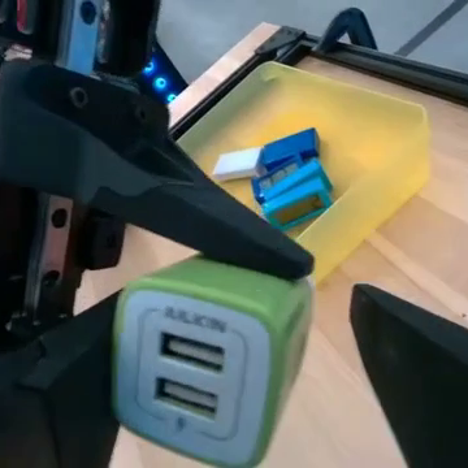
[request] Distance from the jaw tips to the white plug block at [235, 167] along the approach axis (inches)?
[reply] 15.9
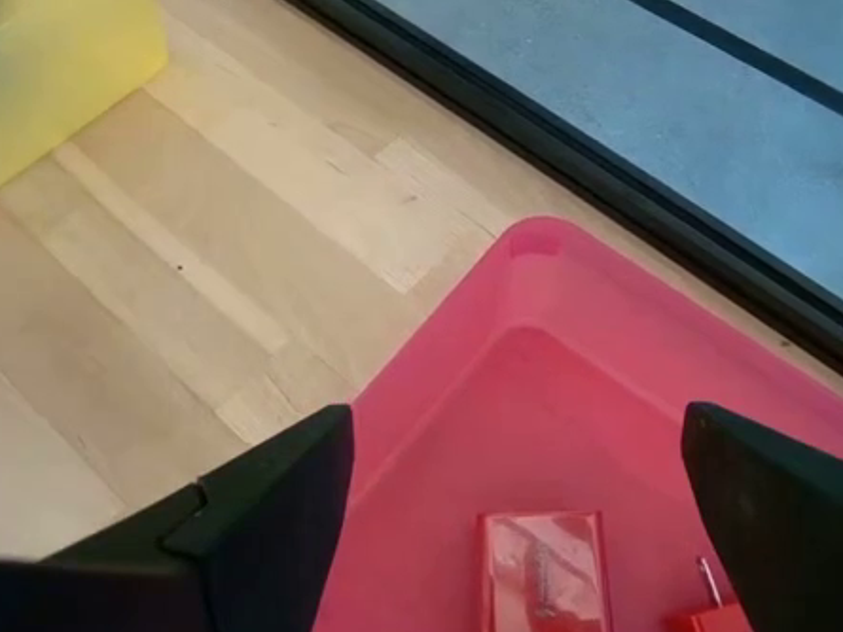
[request] Distance from the jaw tips to the yellow tray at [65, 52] along the approach axis (inches)?
[reply] 8.5
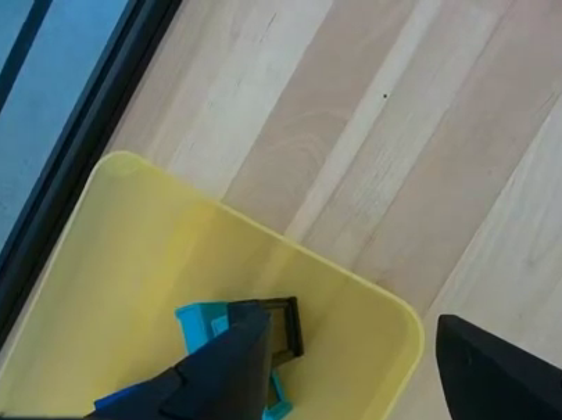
[request] Distance from the jaw tips to the yellow tray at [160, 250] along the approach axis (inches)?
[reply] 7.1
